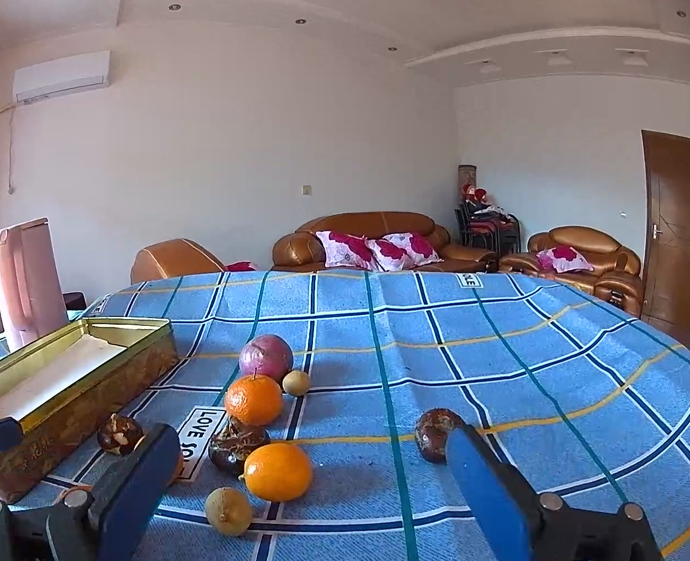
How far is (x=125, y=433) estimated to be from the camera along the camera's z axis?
198 millimetres

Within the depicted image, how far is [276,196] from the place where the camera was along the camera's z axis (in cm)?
286.4

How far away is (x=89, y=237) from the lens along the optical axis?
1.948 m

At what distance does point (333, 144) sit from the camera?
3145 millimetres

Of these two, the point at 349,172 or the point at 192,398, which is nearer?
the point at 192,398

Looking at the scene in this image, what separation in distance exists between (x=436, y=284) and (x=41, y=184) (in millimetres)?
2662

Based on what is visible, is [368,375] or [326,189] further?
[326,189]

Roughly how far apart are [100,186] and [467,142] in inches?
169.23

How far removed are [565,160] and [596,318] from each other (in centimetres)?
402.9

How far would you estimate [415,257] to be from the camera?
9.616 ft

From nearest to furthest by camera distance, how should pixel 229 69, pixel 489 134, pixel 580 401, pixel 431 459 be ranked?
pixel 431 459, pixel 580 401, pixel 229 69, pixel 489 134

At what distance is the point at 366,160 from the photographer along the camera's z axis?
340.5 cm

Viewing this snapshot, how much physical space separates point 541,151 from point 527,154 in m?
0.198

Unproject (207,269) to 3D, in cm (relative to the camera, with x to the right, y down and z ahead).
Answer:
(-58.4, -6.0, 136.8)

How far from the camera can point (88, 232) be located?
1.940 meters

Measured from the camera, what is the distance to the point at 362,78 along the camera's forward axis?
10.607 ft

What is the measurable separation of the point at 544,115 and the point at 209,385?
4.551 meters

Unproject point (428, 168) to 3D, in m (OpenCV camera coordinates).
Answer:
(1.042, -1.406, 3.989)

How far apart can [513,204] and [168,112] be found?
3.870m

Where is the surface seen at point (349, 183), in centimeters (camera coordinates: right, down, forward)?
(5.4, -97.8, 330.7)

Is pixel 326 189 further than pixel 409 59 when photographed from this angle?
No

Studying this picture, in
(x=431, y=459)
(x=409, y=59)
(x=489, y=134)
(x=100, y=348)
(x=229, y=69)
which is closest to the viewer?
(x=431, y=459)

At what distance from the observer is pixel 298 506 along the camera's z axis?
164 millimetres
